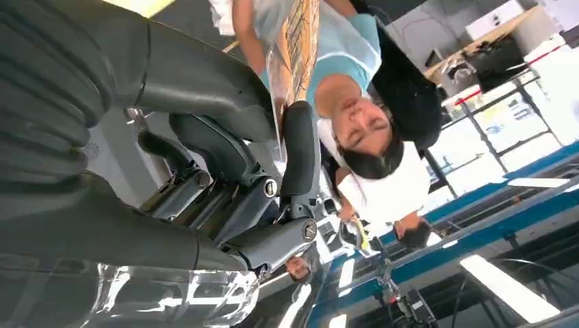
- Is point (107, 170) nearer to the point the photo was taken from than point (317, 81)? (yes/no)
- no
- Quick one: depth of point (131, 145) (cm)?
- 149.1 centimetres or so.
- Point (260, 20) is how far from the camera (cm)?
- It's about 92.3 centimetres away.
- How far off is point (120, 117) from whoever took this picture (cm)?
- I'd say 151.6 centimetres.
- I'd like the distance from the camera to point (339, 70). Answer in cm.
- I'd estimate 88.8 centimetres.
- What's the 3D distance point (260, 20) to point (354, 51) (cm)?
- 30.8 centimetres
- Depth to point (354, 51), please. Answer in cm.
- Its depth is about 89.8 centimetres.
